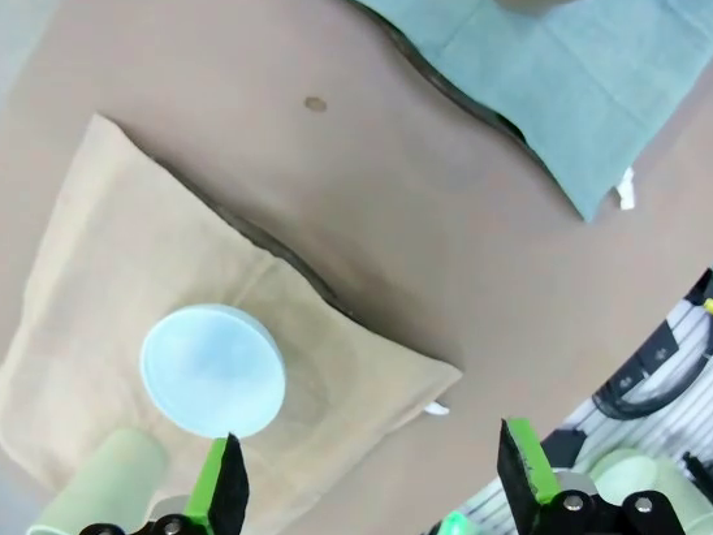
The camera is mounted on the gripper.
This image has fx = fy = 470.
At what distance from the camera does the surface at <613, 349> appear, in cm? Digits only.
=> 38.9
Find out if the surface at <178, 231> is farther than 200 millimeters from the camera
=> yes
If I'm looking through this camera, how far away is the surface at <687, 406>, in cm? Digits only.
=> 57.8
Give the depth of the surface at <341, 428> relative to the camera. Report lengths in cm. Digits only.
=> 39.1
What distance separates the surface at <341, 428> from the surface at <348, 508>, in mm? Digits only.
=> 124
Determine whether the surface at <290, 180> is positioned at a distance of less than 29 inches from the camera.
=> yes
